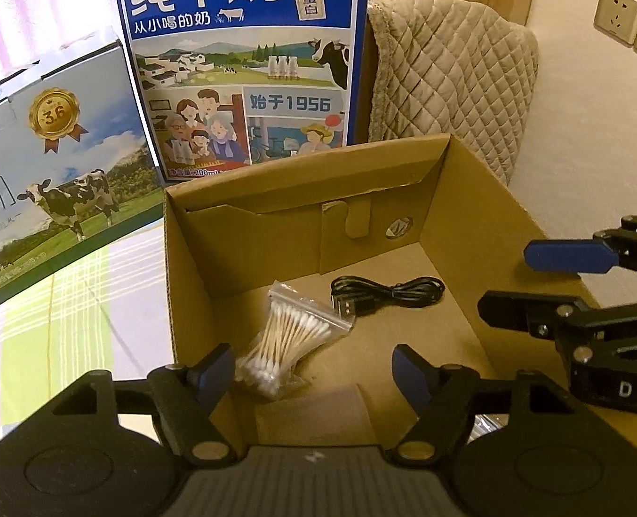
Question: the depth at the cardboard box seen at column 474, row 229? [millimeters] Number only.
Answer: 250

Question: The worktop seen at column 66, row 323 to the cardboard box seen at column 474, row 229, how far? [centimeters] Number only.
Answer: 37.6

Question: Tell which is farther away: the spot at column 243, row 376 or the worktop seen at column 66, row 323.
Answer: worktop seen at column 66, row 323

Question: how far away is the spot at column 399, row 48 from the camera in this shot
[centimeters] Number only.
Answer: 37.2

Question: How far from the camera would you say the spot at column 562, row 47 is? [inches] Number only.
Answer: 17.3

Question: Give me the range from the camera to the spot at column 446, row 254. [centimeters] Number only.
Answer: 29.8

